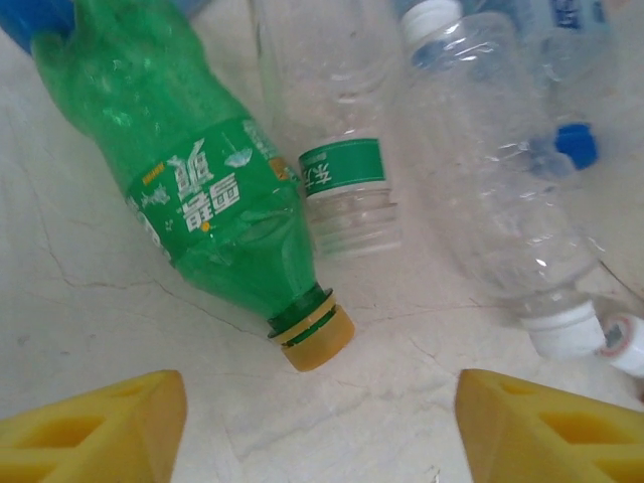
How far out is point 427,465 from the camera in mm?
189

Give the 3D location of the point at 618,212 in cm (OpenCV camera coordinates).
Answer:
(16.5, -1.6, 21.4)

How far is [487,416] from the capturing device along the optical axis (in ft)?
0.254

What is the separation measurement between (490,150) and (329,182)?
7.6 cm

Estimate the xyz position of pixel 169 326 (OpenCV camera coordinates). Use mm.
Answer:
(-65, 37, 174)

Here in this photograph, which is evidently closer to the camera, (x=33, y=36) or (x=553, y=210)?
(x=33, y=36)

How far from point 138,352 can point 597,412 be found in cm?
16.1

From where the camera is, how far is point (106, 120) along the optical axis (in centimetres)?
13.6

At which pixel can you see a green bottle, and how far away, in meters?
(202, 201), 0.132 meters

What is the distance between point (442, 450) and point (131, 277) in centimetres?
16.9

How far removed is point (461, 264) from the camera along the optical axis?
0.216m

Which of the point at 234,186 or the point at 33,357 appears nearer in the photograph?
the point at 234,186

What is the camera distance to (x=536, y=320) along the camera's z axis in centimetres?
18.3

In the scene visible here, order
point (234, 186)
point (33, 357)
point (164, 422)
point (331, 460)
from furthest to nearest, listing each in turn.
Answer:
1. point (331, 460)
2. point (33, 357)
3. point (234, 186)
4. point (164, 422)

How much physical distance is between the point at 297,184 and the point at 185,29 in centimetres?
7.8

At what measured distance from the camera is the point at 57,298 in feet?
0.542

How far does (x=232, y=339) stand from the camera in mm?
179

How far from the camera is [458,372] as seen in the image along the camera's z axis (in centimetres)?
20.3
